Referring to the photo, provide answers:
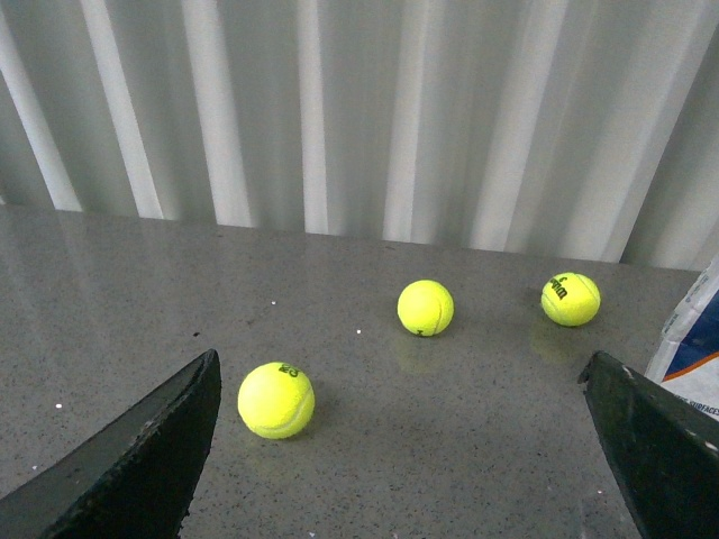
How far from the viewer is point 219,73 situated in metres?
0.631

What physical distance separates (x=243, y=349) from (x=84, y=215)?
0.491 m

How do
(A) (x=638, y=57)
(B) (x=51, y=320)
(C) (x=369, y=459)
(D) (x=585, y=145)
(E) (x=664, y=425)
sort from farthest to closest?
1. (D) (x=585, y=145)
2. (A) (x=638, y=57)
3. (B) (x=51, y=320)
4. (C) (x=369, y=459)
5. (E) (x=664, y=425)

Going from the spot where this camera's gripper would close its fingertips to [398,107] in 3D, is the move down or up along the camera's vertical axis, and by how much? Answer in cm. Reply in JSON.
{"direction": "up", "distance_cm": 26.5}

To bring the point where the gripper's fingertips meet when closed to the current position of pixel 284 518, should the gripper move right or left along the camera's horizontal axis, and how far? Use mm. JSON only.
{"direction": "left", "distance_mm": 67}

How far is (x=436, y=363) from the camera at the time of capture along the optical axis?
50.7 centimetres

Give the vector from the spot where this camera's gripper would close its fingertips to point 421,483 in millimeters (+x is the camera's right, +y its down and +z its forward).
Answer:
(45, 155, 278)

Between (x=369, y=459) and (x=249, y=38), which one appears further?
(x=249, y=38)

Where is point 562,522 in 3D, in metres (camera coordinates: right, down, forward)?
(0.163, 0.198, 0.357)

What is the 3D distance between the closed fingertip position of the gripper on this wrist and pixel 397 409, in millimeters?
365

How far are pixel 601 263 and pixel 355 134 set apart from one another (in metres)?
0.453

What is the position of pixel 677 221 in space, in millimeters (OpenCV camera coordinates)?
(501, -85, 697)

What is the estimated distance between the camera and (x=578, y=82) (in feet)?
2.021

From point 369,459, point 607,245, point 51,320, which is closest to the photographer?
point 369,459

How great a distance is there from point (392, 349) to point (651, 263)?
20.18 inches

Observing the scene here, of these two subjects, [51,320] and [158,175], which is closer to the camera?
[51,320]

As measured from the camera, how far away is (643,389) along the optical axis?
3.29 inches

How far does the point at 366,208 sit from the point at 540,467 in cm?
48.2

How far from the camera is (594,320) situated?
59.6 cm

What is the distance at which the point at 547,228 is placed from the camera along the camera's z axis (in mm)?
746

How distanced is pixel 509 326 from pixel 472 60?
0.366 meters

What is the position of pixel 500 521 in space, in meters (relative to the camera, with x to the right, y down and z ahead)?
(0.113, 0.196, 0.355)

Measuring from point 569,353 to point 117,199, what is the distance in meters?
0.778

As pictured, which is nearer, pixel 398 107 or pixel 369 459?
pixel 369 459

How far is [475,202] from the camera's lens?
726mm

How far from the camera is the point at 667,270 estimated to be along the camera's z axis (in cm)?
72.8

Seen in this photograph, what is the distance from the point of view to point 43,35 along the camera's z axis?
2.143ft
